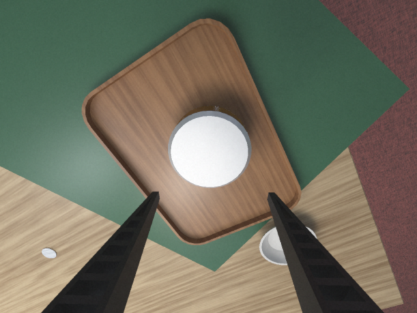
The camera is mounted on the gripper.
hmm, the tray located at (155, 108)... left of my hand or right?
Left, judging by the image.
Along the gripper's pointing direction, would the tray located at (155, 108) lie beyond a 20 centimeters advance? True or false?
false
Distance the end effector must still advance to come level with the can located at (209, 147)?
6.4 centimeters.
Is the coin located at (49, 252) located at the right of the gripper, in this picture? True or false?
false
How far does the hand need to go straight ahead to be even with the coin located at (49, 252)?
That'd be 8.9 centimeters.
